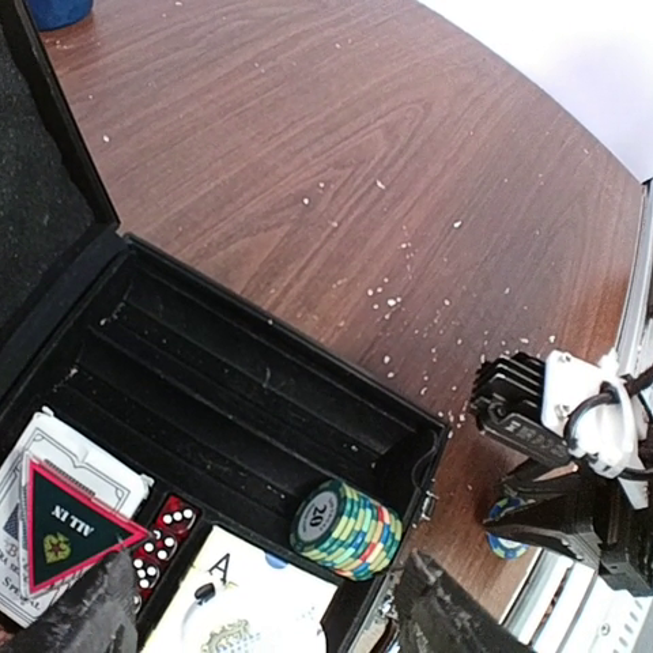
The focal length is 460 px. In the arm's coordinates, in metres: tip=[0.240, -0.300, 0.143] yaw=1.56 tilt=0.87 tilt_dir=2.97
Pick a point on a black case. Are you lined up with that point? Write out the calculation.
Black case: pixel (215, 400)
Going straight down, the gripper lands at: (220, 556)
Gap right in the image ~ -0.003 m
Gap up in the image ~ 0.078 m
Image right, in the arm's axes = (cos(yaw), sin(yaw)) = (cos(1.56), sin(1.56)) = (0.011, 1.000)
Image up, in the arm's axes = (-sin(yaw), cos(yaw)) = (-1.000, 0.011)
Move = gap right * image right + gap up * image up = -0.003 * (0.011, 1.000) + 0.078 * (-1.000, 0.011) = (-0.078, -0.002) m
Goal = tip + move = (0.240, -0.300) + (-0.078, -0.002) = (0.162, -0.302) m
Distance to move = sqrt((-0.078)**2 + (-0.002)**2) = 0.078 m
Lined up (within 0.02 m)? 0.078 >= 0.02, so no
